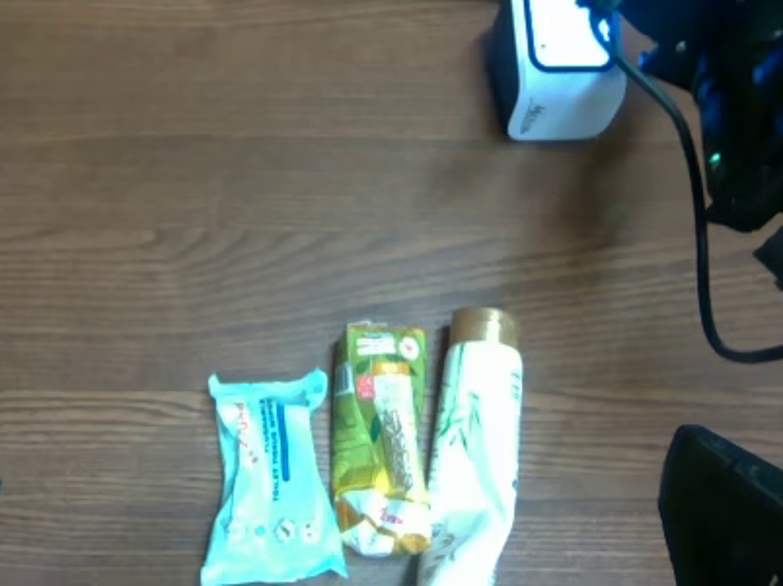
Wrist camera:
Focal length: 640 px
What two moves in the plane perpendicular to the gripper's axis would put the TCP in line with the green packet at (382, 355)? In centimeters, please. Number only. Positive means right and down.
(+4.0, +16.9)

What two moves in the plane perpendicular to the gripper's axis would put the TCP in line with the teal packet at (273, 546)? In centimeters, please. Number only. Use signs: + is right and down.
(-2.6, +25.0)

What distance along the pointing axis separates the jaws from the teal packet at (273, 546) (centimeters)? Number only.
17.9

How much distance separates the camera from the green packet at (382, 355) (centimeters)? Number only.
39.8

